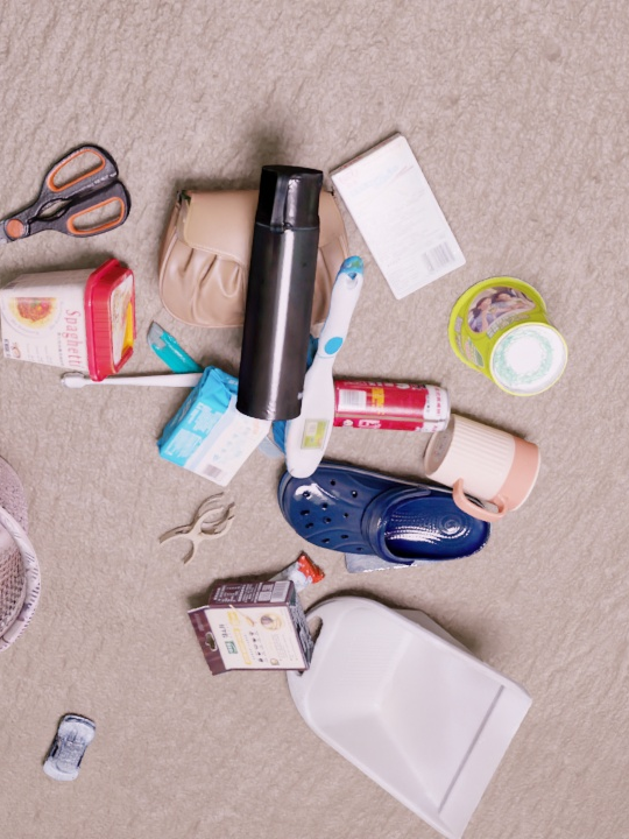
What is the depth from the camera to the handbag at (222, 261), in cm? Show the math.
Edges: (159, 254), (350, 254)
True size across the line of sight ≈ 19.9 cm
Size in the image = 350 - 159 = 191 px
Focal length ≈ 1070 px
Depth = focal length × true size / size in the image = 1070 × 19.9 / 191 = 111.5 cm
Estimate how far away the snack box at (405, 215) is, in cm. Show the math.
Edges: (363, 152), (434, 281)
True size across the line of sight ≈ 15.6 cm
Size in the image = √((434 - 363)² + (281 - 152)²) = 147 px
Depth = focal length × true size / size in the image = 1070 × 15.6 / 147 = 113.6 cm
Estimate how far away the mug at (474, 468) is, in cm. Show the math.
Edges: (425, 446), (532, 491)
True size across the line of sight ≈ 13.1 cm
Size in the image = √((532 - 425)² + (491 - 446)²) = 116 px
Depth = focal length × true size / size in the image = 1070 × 13.1 / 116 = 120.8 cm
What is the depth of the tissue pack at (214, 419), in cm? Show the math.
Edges: (235, 378), (176, 464)
True size across the line of sight ≈ 11.7 cm
Size in the image = √((235 - 176)² + (464 - 378)²) = 104 px
Depth = focal length × true size / size in the image = 1070 × 11.7 / 104 = 120.4 cm
